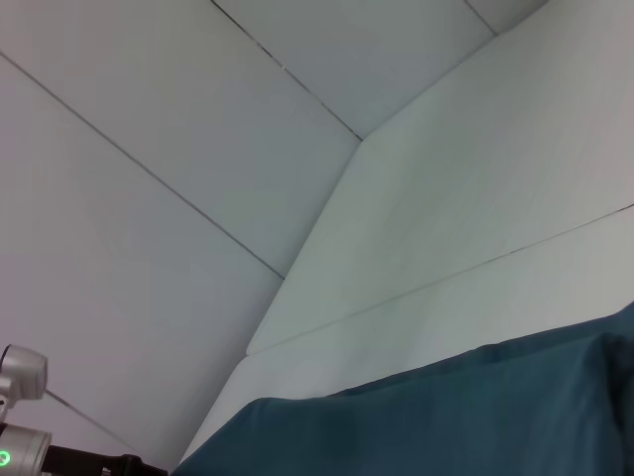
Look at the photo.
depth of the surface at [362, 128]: The camera is separated from the surface at [362, 128] by 1356 mm.
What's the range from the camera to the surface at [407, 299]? As far as I can tell, the surface at [407, 299] is 669 mm from the camera.
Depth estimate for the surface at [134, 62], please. In camera coordinates, the surface at [134, 62] has a depth of 1125 mm.
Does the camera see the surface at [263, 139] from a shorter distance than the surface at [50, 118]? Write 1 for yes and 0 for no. 0
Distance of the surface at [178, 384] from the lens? The camera sees the surface at [178, 384] at a depth of 1029 mm.
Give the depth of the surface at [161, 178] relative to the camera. In camera coordinates, the surface at [161, 178] has a depth of 1108 mm.
